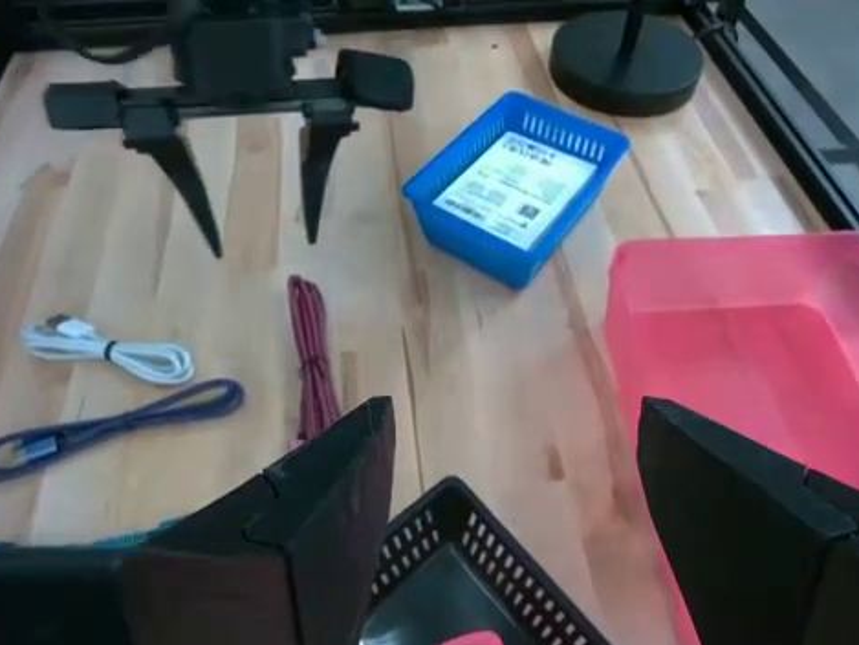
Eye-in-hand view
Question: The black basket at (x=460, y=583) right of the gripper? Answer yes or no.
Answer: No.

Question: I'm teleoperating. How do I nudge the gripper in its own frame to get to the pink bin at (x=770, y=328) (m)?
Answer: Right 0.206 m; down 0.097 m; forward 0.309 m.

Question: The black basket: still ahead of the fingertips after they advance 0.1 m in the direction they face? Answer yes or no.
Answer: Yes.

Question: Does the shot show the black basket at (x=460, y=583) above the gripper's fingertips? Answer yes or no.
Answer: No.

